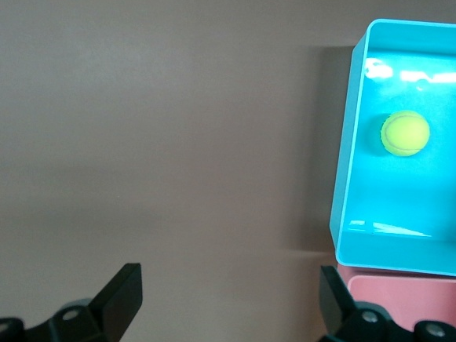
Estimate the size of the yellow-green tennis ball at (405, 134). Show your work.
Physical size ≈ 6.5 cm
Endpoints: (405, 110), (405, 156)
Size in pixels = 156 − 110 = 46 px
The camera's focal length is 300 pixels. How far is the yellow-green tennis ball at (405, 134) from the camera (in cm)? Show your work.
Distance = focal length × physical size / size in pixels = 300 × 6.5 / 46 = 42.4 cm
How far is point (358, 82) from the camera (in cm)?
39.0
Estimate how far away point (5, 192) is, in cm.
51.6
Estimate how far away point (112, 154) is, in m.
0.50
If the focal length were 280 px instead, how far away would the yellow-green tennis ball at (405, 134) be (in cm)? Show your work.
Distance = focal length × physical size / size in pixels = 280 × 6.5 / 46 = 39.6 cm
